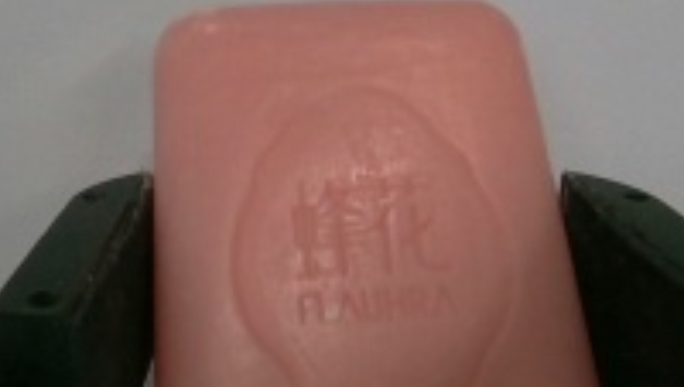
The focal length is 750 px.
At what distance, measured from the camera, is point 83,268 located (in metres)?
0.07

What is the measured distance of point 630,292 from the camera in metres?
0.08

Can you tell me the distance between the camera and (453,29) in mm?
94

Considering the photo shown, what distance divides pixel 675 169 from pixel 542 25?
34mm

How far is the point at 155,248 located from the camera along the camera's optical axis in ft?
0.28

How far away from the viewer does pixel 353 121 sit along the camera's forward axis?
0.287 ft

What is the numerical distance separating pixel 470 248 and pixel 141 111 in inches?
2.60

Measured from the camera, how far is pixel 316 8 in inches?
3.72

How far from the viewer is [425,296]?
82 millimetres

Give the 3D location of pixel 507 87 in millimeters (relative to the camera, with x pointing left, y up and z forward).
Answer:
(-20, 13, 93)

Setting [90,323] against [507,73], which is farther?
[507,73]

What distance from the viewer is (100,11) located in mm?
130

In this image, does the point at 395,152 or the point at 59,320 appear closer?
the point at 59,320

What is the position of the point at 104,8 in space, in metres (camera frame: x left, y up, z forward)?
(0.043, 0.033, 0.131)

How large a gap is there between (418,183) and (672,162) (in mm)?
65

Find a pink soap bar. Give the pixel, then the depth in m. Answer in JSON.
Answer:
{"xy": [384, 289], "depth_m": 0.081}
